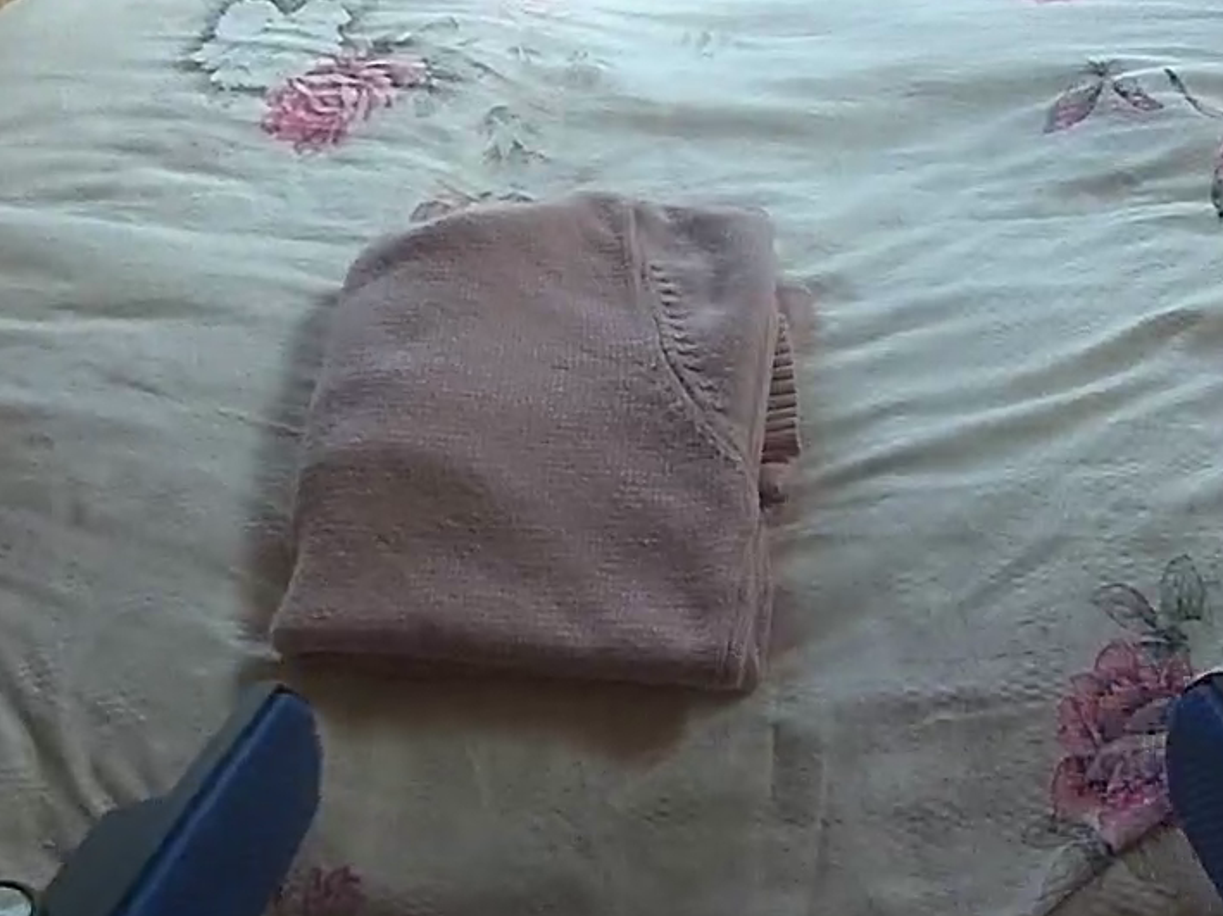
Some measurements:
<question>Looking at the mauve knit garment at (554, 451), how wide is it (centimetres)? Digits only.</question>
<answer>23.1</answer>
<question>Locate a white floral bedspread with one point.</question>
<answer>(1089, 416)</answer>
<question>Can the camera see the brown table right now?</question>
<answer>No</answer>
